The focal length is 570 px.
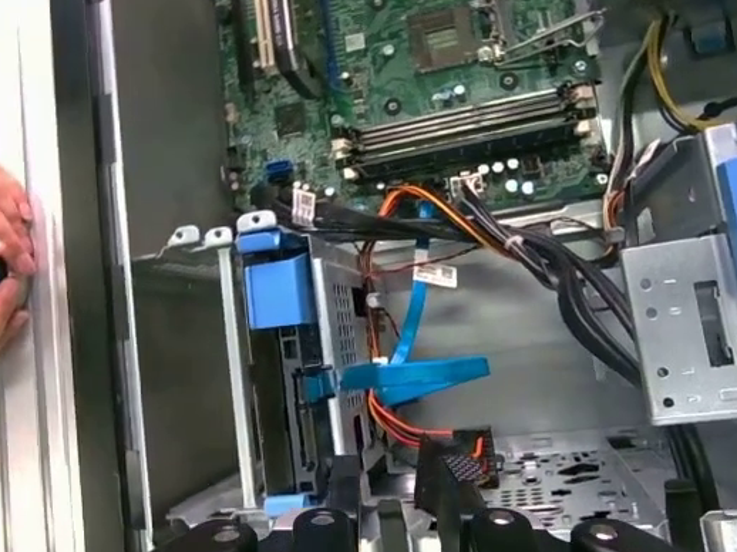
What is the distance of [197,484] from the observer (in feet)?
0.943

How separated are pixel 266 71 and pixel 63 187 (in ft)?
0.625

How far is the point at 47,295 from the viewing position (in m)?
0.449

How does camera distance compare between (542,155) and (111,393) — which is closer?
(111,393)

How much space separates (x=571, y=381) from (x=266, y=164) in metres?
0.244

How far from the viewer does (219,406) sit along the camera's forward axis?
1.098 ft

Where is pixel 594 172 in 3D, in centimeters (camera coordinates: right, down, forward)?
(13.6, -6.2, 33.9)

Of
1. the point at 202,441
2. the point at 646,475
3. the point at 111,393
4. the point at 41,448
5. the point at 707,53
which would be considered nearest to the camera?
the point at 111,393

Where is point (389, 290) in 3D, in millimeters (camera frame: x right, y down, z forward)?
(14, 10, 376)

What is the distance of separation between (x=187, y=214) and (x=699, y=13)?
1.047ft

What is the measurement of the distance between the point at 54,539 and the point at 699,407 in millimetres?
455

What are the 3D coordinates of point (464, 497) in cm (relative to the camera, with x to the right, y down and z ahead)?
(2.1, 4.9, 12.6)

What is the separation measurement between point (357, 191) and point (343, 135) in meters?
0.037

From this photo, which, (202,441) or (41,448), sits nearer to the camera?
(202,441)

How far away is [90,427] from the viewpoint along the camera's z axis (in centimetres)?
22.7

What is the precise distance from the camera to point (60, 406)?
0.439 metres

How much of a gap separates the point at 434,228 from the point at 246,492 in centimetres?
16.0

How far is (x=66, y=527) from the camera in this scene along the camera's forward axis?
1.409 feet

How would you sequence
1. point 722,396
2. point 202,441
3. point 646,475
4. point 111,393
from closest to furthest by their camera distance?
1. point 722,396
2. point 111,393
3. point 646,475
4. point 202,441

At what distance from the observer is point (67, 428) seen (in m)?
0.440

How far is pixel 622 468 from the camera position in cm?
28.4

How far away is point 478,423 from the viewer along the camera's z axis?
14.25 inches

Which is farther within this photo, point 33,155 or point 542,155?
point 33,155
